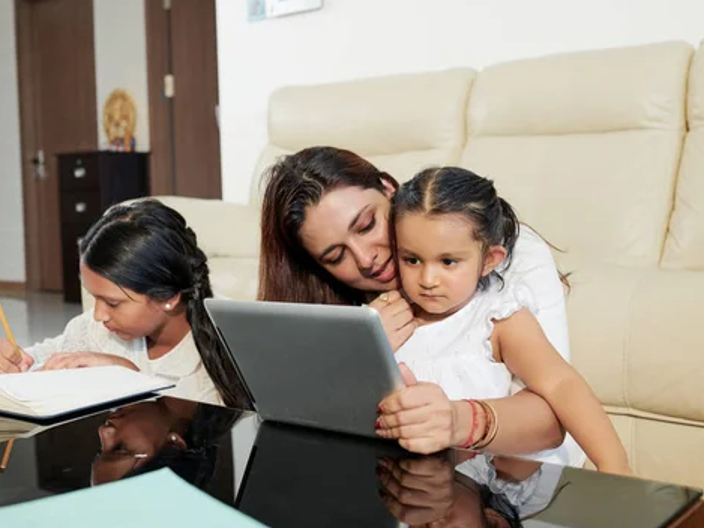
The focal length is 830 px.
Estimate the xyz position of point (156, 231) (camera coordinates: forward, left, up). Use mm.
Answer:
(1385, 328, 54)

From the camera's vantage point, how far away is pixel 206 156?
5.57m

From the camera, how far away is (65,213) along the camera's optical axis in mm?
5357

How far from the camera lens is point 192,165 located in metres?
5.51

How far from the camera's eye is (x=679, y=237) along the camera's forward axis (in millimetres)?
1838

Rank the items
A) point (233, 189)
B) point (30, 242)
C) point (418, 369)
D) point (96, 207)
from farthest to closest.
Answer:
point (30, 242) → point (96, 207) → point (233, 189) → point (418, 369)

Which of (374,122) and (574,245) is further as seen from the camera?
(374,122)

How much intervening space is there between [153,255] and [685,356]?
3.09 feet

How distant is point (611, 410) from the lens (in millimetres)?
1578

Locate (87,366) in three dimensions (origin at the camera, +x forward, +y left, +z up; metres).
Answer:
(1.19, 0.38, -0.15)

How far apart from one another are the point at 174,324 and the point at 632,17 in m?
1.58

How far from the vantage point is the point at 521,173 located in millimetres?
2097

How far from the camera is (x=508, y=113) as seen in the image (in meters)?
2.25

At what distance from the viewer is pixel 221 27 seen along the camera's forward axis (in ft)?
10.9

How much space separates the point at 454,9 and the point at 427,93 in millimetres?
367

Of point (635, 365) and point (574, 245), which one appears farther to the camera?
point (574, 245)

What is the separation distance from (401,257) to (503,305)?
0.53 feet

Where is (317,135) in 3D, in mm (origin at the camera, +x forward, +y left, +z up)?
(2713, 114, 421)

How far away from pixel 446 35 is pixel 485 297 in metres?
1.78

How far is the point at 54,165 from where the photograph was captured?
6.00 meters

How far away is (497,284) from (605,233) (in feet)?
2.94

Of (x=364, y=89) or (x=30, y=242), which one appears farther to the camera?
(x=30, y=242)

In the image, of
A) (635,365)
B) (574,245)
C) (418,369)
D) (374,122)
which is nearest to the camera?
(418,369)
